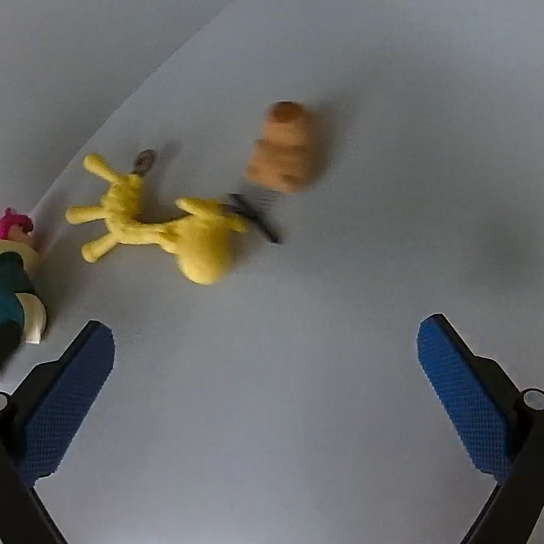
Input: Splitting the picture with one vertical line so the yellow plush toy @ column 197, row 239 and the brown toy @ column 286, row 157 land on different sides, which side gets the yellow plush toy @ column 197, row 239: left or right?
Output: Left
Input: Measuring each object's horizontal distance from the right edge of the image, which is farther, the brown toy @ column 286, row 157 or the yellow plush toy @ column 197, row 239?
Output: The yellow plush toy
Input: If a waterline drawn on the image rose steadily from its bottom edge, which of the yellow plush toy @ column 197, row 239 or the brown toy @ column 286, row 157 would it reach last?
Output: The brown toy
